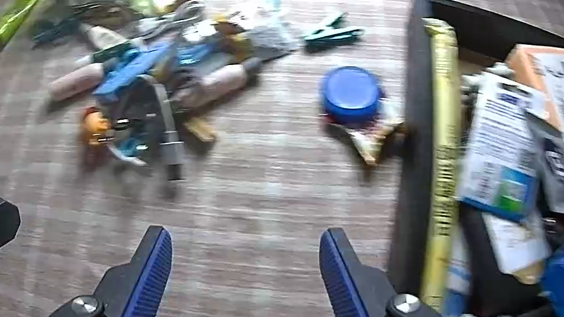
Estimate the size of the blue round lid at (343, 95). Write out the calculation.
Real size ≈ 4.7 cm
Opposite edges: (320, 95), (381, 95)
Size in the image = 381 - 320 = 61 px
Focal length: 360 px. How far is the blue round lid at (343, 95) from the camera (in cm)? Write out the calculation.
Distance from the camera = focal length * real size / size in the image = 360 * 4.7 / 61 = 27.7 cm
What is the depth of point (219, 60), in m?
0.29
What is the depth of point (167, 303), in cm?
22.6
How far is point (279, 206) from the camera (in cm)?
24.9
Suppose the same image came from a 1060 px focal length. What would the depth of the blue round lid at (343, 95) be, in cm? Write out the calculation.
Distance from the camera = focal length * real size / size in the image = 1060 * 4.7 / 61 = 81.7 cm
